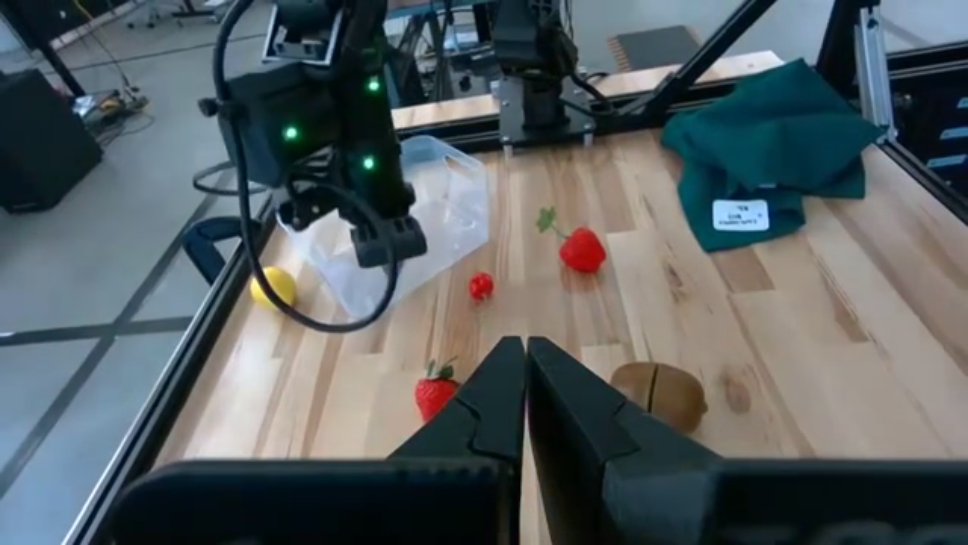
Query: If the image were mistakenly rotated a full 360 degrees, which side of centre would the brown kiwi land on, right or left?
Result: right
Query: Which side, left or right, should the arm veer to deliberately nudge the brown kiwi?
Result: right
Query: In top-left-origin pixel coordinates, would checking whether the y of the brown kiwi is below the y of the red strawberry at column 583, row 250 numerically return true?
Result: no
